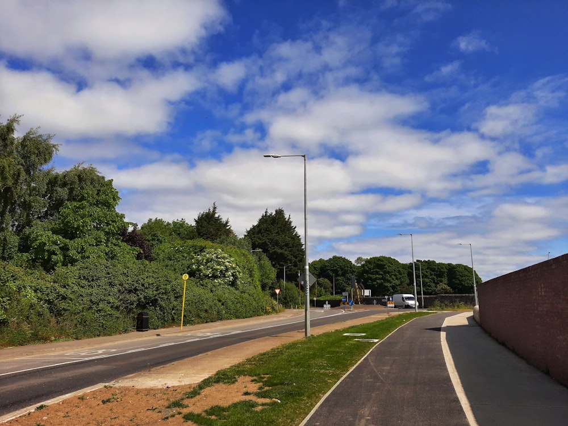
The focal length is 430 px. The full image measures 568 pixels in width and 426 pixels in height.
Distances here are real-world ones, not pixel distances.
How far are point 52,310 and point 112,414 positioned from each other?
15587 millimetres

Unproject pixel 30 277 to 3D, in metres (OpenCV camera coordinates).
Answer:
(-11.93, 3.05, 20.16)

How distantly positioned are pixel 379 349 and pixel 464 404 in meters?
7.55

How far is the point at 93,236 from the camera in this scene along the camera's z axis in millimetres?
27953

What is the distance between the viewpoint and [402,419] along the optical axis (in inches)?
255

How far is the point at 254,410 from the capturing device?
6.88 m

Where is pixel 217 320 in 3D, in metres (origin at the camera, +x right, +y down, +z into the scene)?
(-5.12, 8.31, 33.16)

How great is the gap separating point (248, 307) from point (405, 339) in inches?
876

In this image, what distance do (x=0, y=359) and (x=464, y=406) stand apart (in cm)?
1426

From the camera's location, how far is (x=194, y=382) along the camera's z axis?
9609 millimetres

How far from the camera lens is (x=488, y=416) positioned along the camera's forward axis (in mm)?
6609

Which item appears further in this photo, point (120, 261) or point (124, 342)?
point (120, 261)

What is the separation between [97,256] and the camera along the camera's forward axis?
2727 centimetres

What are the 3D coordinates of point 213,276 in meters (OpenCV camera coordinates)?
(-6.31, 5.67, 38.22)

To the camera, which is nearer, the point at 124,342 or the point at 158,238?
the point at 124,342

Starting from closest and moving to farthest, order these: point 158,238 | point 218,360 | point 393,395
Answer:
point 393,395 < point 218,360 < point 158,238

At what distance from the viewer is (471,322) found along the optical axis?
28859 mm

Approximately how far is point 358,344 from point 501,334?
5610 mm

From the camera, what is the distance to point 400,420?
254 inches

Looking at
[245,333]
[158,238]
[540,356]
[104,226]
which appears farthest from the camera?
[158,238]

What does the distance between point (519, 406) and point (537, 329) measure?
170 inches

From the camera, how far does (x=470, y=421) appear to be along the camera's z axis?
6363 millimetres
